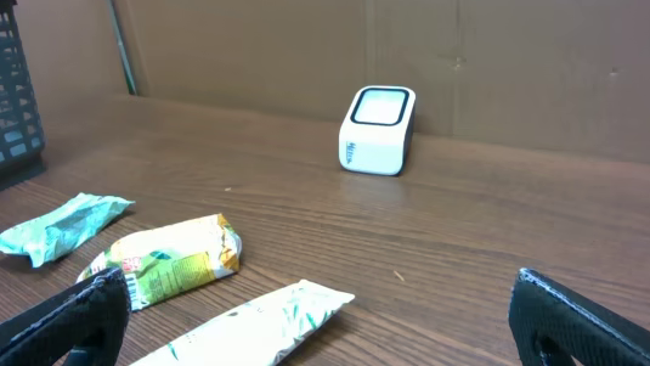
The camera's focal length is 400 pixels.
In this wrist-cam shot, is the white barcode scanner on the left or the right side of the fingers? Answer in JSON.
Answer: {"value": "right"}
lateral delta fingertips to the teal packet
In inches, please. Roughly is fine. Answer in JSON. Positive means right.
Answer: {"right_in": -11}
how much further does the gripper need to advance to be level with the white barcode scanner
In inches, please. Roughly is fine. Answer in JSON.
Answer: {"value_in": 16}
